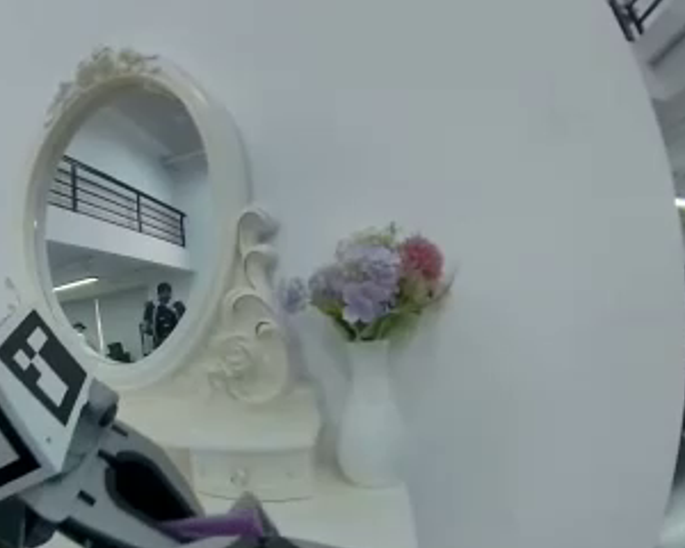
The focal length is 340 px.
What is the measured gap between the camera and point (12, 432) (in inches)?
3.57

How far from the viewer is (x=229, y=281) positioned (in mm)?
532

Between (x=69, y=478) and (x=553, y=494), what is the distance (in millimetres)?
696

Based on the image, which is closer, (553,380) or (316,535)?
(316,535)

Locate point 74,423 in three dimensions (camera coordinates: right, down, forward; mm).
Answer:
(-130, 68, 124)

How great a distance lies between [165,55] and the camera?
1.984 feet

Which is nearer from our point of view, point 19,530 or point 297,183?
point 19,530

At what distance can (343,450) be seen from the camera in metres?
0.434

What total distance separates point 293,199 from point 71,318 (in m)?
0.547

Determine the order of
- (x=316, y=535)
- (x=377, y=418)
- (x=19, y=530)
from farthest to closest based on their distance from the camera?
(x=377, y=418) → (x=316, y=535) → (x=19, y=530)

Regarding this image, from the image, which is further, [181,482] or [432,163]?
[432,163]

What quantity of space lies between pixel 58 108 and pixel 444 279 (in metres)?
0.834

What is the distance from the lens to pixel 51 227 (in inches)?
25.01

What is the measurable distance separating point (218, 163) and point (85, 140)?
1.285 feet

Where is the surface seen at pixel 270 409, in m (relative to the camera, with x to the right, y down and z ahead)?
(-0.110, 0.213, 0.505)

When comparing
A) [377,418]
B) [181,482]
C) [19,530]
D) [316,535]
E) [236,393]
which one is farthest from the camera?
[236,393]

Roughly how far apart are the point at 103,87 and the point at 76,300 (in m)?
0.464

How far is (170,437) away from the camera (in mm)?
404

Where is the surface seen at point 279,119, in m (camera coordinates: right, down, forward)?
(-0.099, -0.269, 0.593)

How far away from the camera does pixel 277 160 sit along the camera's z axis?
23.05 inches

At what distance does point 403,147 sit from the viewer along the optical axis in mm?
574

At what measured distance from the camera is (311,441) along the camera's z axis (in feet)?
1.270

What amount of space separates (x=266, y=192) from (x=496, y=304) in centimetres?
40.9
